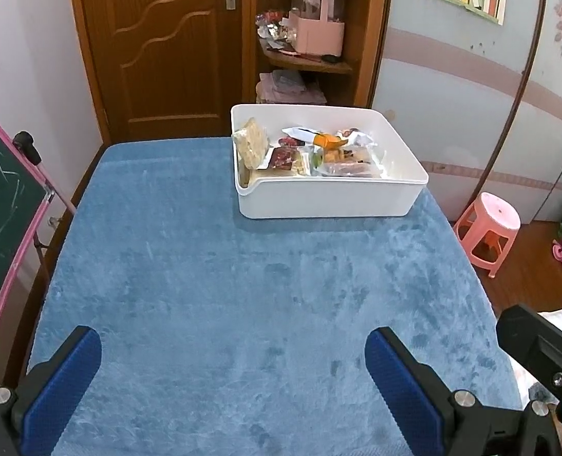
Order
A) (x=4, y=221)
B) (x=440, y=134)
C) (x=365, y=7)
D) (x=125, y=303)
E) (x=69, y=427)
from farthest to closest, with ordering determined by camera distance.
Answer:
(x=440, y=134)
(x=365, y=7)
(x=4, y=221)
(x=125, y=303)
(x=69, y=427)

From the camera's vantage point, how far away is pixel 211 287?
40.1 cm

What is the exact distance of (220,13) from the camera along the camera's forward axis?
1278 mm

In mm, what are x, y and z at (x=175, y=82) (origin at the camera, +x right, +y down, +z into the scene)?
(-540, -799, 1515)

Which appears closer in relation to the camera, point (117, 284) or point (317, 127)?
point (117, 284)

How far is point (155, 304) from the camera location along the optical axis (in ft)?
1.223

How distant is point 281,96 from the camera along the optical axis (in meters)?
1.302

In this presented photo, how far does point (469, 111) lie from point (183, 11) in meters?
1.383

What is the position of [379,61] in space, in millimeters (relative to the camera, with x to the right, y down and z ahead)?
(359, -565, 943)

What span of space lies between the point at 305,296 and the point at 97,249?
314mm

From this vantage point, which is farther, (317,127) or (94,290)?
(317,127)

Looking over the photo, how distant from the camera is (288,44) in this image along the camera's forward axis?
3.737ft

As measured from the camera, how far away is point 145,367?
1.030 ft

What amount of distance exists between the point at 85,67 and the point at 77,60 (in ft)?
0.305

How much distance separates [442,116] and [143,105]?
1.524 meters

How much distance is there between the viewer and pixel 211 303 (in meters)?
0.385

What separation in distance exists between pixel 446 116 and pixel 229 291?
1177mm

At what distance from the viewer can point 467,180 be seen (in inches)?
54.39

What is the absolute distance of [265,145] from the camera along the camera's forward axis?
53.2 centimetres

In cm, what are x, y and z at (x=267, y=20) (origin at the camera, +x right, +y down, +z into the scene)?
(-2.3, -94.1, 121.5)

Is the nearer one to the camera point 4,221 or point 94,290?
point 94,290

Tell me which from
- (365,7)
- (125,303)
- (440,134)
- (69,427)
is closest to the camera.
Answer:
(69,427)

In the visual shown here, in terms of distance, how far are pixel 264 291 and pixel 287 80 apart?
3.924 ft
